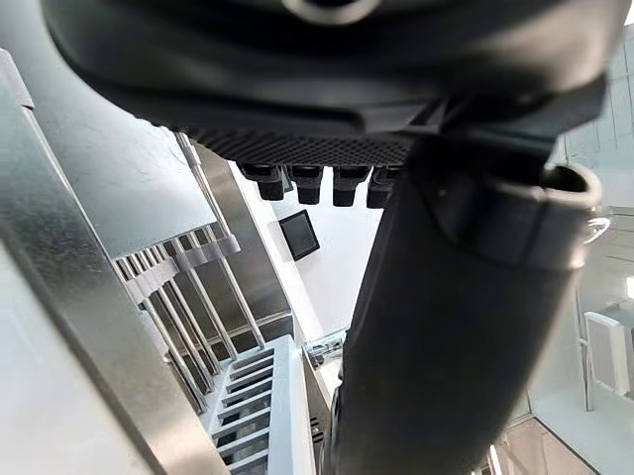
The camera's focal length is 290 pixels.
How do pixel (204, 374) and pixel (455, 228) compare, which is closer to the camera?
Pixel (455, 228)
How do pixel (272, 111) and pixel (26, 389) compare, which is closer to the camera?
Pixel (272, 111)
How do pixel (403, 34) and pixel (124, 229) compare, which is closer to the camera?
Pixel (403, 34)
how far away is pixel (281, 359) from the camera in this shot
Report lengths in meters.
0.328 m
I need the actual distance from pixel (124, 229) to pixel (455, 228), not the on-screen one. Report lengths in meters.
0.161 m
